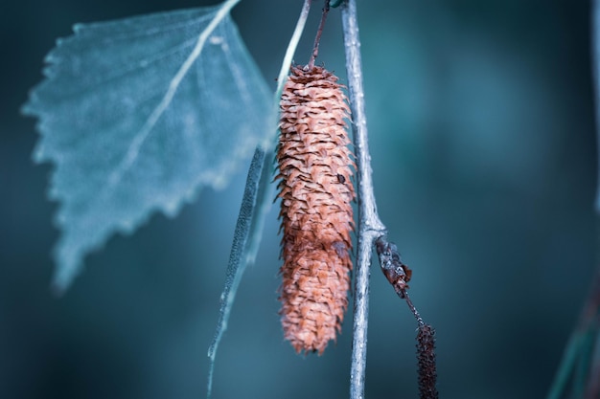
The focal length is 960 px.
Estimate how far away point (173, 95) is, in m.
0.090
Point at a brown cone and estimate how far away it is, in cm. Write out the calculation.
Position in the image: (314, 207)
Edges: (314, 69), (314, 350)
Apparent span = 350 - 69 = 281 px
True span ≈ 3.1 cm
Depth = focal length × true span / apparent span = 960 × 3.1 / 281 = 10.6 cm
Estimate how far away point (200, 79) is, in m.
0.091
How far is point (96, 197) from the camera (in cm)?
8.3
